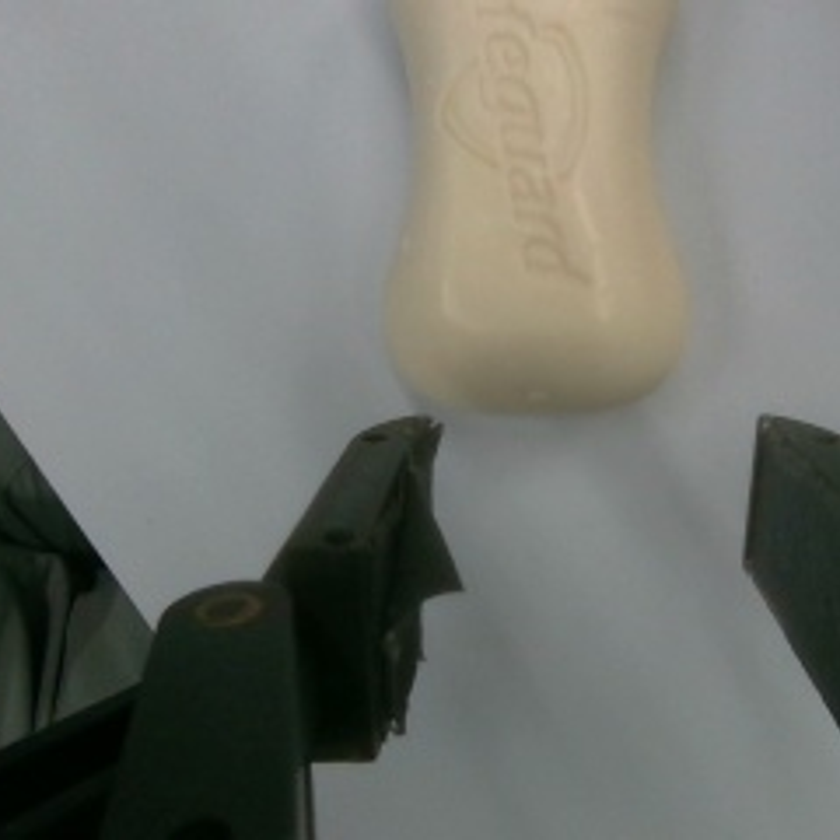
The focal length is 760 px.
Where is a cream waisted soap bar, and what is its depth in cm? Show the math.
Location: (537, 211)
Endpoints: (411, 206), (659, 206)
Apparent size = 659 - 411 = 248 px
Physical size: about 4.1 cm
Depth = focal length * physical size / apparent size = 760 * 4.1 / 248 = 12.6 cm
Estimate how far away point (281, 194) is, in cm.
15.0
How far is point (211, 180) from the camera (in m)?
0.151
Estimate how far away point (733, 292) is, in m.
0.144
